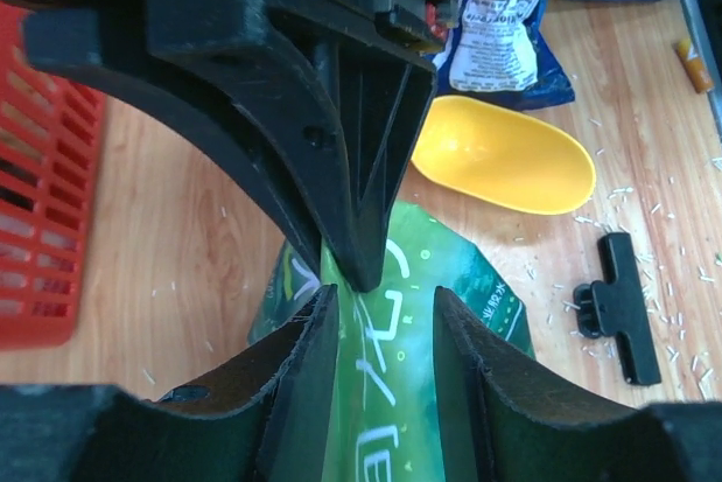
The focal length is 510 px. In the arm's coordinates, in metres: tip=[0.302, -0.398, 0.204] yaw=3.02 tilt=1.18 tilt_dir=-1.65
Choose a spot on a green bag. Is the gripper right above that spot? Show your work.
Green bag: at (395, 316)
Spot straight below the gripper: (391, 313)
Gap right in the image ≈ 0.001 m
Gap up in the image ≈ -0.001 m
Image right, in the arm's axes = (cos(yaw), sin(yaw)) = (cos(3.02), sin(3.02)) = (-0.993, 0.121)
Image up, in the arm's axes = (-sin(yaw), cos(yaw)) = (-0.121, -0.993)
Move = gap right · image right + gap up · image up = 0.001 · (-0.993, 0.121) + (-0.001) · (-0.121, -0.993) = (-0.001, 0.001) m
New position = tip + move = (0.302, -0.398) + (-0.001, 0.001) = (0.301, -0.397) m
Length of the move = √((-0.001)² + 0.001²) = 0.001 m
Lined up (within 0.02 m)? 0.001 < 0.02, so yes
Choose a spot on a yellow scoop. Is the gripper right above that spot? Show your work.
Yellow scoop: at (491, 153)
Spot straight below the gripper: (391, 313)
Gap right in the image ≈ 0.056 m
Gap up in the image ≈ 0.125 m
Image right, in the arm's axes = (cos(yaw), sin(yaw)) = (cos(3.02), sin(3.02)) = (-0.993, 0.121)
Image up, in the arm's axes = (-sin(yaw), cos(yaw)) = (-0.121, -0.993)
Move = gap right · image right + gap up · image up = 0.056 · (-0.993, 0.121) + 0.125 · (-0.121, -0.993) = (-0.071, -0.117) m
New position = tip + move = (0.302, -0.398) + (-0.071, -0.117) = (0.231, -0.515) m
Length of the move = √((-0.071)² + (-0.117)²) = 0.137 m
Lined up (within 0.02 m)? 0.137 ≥ 0.02, so no
